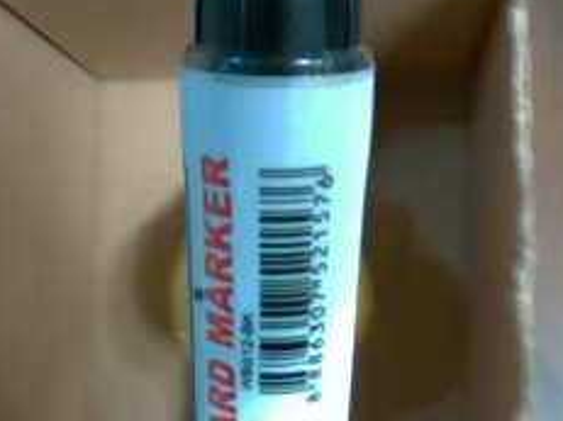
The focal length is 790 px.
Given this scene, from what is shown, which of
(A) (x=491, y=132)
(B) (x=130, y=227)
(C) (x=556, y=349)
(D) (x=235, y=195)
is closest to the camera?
(D) (x=235, y=195)

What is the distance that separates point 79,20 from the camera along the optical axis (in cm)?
23.2

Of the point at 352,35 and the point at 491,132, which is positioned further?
the point at 491,132

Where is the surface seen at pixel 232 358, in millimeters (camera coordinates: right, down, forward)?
(-4, 13, 66)

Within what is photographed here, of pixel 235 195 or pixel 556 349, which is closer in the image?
pixel 235 195

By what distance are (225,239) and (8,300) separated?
7.24 inches

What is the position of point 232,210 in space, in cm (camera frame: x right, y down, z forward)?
(-0.4, 0.0, 6.2)

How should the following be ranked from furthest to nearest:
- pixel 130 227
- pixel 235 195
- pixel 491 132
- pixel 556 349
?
1. pixel 130 227
2. pixel 556 349
3. pixel 491 132
4. pixel 235 195

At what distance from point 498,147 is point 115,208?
0.454ft

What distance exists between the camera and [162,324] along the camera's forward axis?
0.274 m

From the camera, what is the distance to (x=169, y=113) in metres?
0.283

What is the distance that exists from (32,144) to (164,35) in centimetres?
5.2

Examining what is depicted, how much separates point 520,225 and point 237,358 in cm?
12.4

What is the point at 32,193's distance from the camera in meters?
0.242

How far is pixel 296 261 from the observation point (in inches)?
2.48

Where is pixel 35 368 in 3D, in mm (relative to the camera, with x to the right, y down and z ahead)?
(-77, 50, 241)

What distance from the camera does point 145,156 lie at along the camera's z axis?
28.3 cm

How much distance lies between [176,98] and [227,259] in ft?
0.744

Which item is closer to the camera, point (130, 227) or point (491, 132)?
point (491, 132)

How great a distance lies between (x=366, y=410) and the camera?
0.847 ft

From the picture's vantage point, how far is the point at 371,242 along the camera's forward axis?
0.266 metres

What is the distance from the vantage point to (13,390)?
0.229 metres
